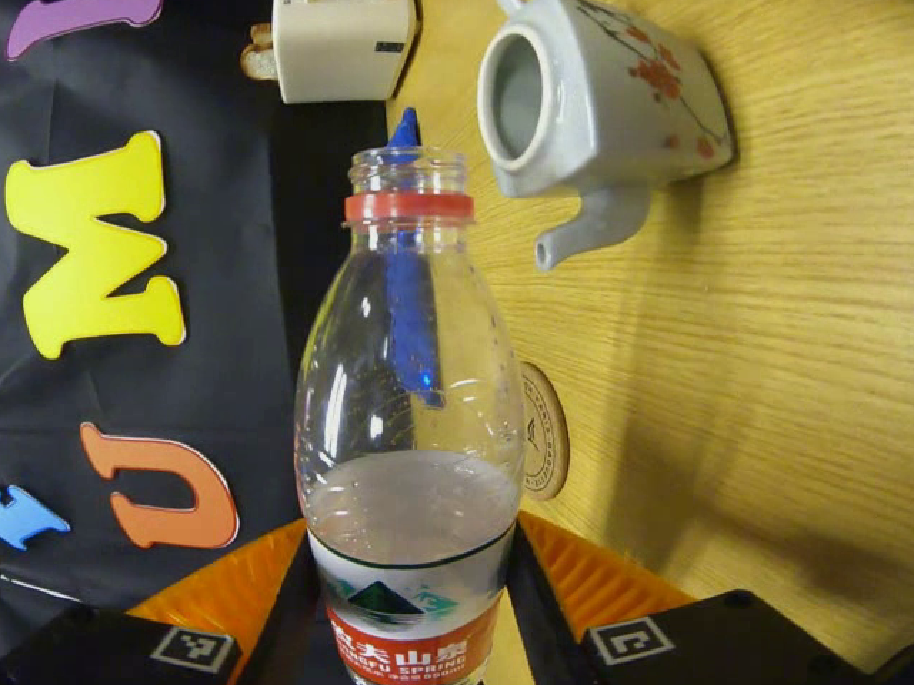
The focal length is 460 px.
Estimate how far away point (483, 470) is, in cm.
9.3
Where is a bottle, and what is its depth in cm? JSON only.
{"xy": [409, 443], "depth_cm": 9.0}
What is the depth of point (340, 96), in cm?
47.1
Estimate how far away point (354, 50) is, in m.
0.36
